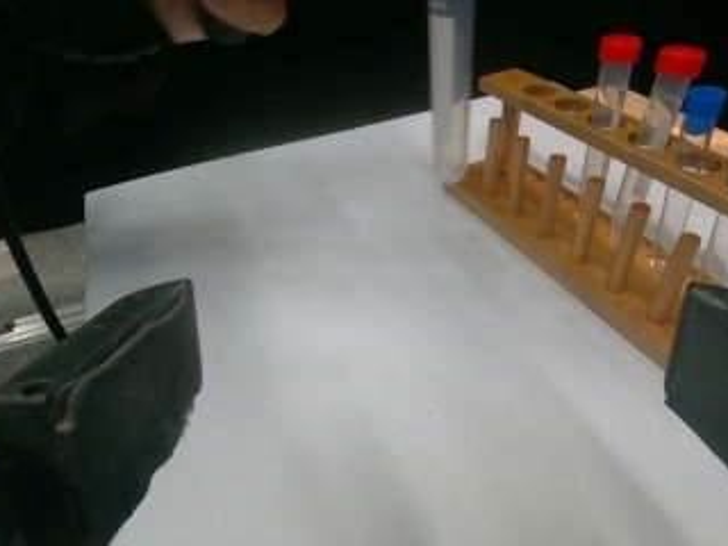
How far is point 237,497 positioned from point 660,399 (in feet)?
0.69

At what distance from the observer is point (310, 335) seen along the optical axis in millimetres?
298

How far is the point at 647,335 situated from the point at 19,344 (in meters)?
1.40

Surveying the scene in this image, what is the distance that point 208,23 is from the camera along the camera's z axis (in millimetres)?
250

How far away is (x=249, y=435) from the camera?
25.0cm

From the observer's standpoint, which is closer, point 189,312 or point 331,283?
point 189,312

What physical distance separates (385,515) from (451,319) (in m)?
0.12

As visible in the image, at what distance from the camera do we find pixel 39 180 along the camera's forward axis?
1.16 meters

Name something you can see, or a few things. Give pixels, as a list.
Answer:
- wooden rack (640, 244)

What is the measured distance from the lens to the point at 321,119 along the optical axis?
3.796 ft

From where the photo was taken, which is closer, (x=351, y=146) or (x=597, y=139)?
(x=597, y=139)

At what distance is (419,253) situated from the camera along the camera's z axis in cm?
34.8

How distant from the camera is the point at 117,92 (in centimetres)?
28.7

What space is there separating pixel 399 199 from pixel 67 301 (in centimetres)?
125.4

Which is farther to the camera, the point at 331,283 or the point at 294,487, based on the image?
the point at 331,283

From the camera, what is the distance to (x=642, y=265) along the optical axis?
0.30m

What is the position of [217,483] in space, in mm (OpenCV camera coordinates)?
(-68, 98, 233)

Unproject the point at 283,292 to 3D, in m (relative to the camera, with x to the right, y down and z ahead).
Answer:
(-0.053, 0.013, 0.329)
